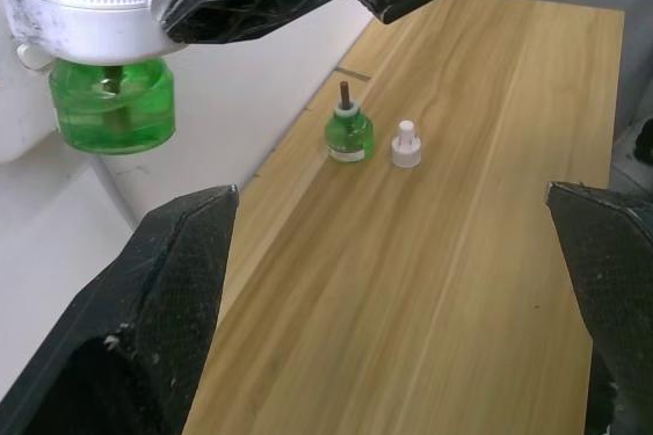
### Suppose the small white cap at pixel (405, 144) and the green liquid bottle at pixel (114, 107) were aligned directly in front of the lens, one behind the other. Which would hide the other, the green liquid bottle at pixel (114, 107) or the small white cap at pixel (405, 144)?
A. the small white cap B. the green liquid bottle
B

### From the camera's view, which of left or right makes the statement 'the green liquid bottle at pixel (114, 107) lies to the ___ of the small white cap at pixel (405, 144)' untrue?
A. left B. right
B

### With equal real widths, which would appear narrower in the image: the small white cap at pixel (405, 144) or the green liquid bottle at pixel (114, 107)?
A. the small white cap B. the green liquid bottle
A

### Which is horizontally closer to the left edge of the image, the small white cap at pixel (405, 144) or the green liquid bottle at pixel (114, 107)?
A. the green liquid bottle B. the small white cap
A

